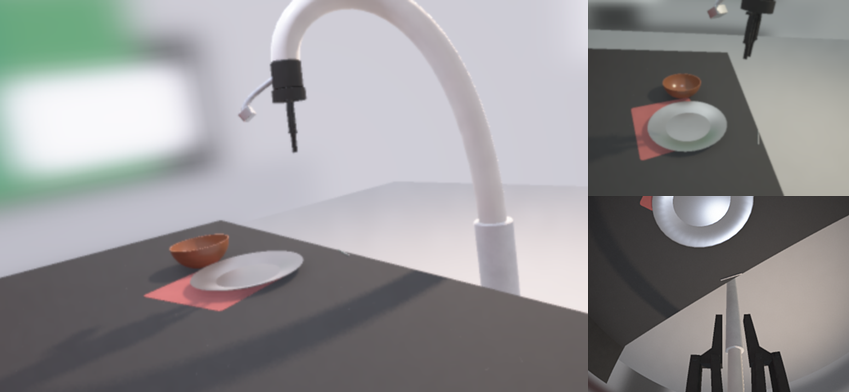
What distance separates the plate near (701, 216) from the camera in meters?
0.299 m.

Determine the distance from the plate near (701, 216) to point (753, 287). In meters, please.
1.078 m.

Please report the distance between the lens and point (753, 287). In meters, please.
1.289 m.

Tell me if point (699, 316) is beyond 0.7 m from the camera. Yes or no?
Yes.

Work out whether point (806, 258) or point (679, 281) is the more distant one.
Point (806, 258).

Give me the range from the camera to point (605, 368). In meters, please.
0.528 m.

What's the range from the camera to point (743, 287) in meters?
1.296 m.

